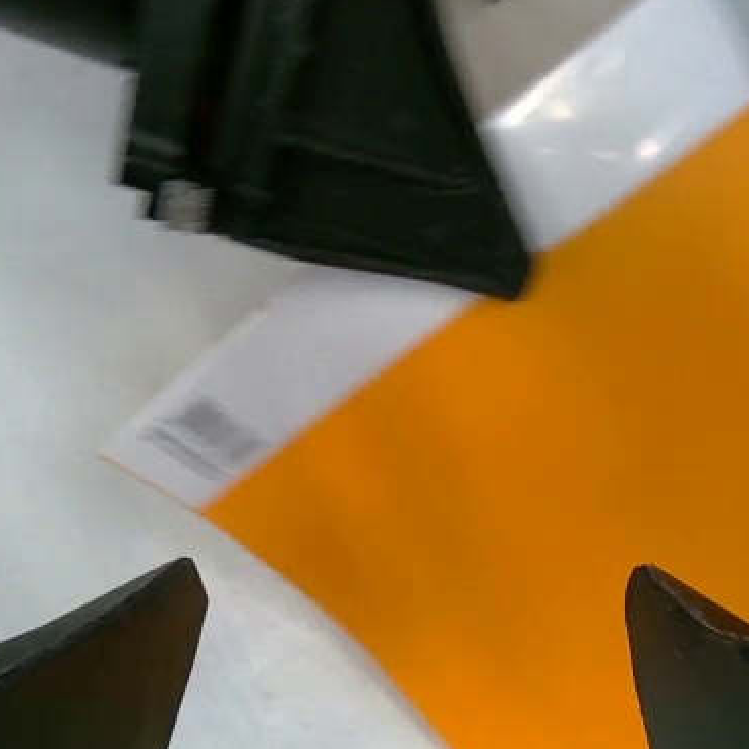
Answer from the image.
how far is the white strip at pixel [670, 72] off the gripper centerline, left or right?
2.3 inches to the right.
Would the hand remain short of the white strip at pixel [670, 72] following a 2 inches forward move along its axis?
Yes.
